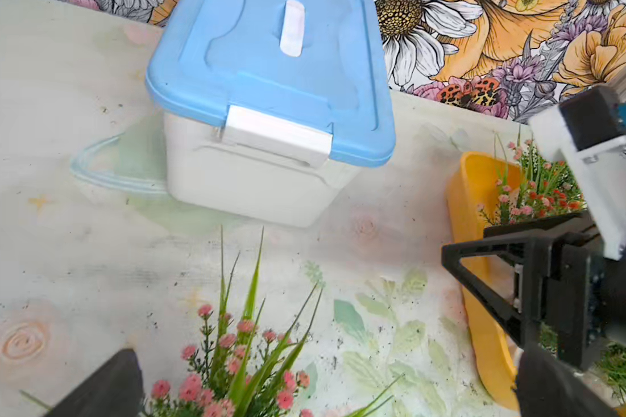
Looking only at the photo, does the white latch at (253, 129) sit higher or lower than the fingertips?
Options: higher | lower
higher
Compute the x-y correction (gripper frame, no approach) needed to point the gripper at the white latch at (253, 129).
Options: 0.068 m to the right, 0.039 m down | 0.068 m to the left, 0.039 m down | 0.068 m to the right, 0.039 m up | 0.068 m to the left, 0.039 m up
0.068 m to the left, 0.039 m down
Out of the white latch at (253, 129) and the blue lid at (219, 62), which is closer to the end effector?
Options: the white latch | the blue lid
the white latch
